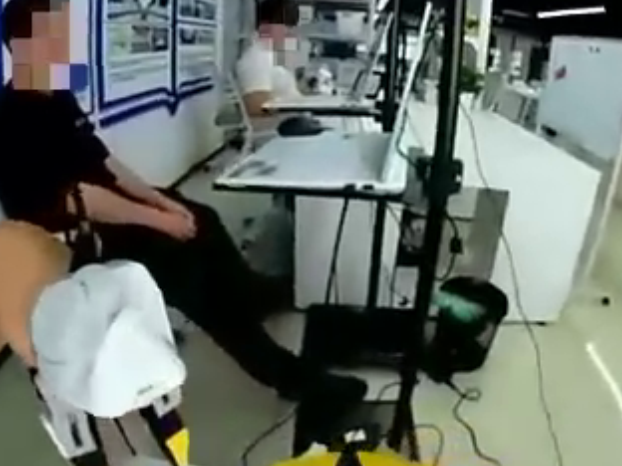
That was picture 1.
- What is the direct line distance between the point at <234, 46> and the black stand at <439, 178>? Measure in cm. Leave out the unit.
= 431
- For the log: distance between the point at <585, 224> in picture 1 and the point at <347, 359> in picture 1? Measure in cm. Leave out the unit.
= 113
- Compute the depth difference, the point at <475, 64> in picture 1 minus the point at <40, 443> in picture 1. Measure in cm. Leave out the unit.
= 141
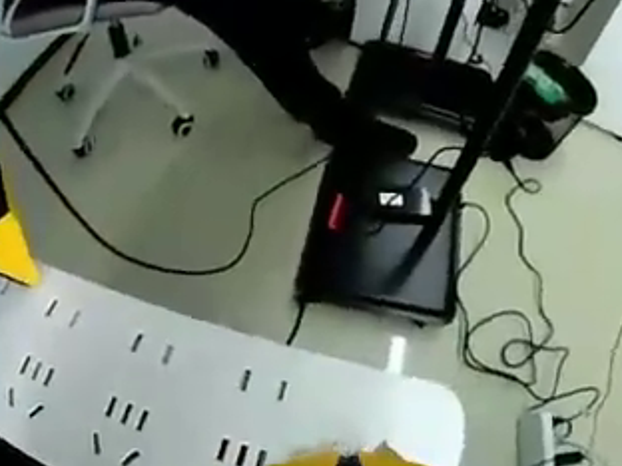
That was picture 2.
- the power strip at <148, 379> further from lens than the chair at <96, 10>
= no
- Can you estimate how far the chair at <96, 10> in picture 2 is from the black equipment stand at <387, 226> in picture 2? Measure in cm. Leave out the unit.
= 86
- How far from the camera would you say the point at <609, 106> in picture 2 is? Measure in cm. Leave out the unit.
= 126
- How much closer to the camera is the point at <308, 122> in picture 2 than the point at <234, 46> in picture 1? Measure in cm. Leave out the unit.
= 321
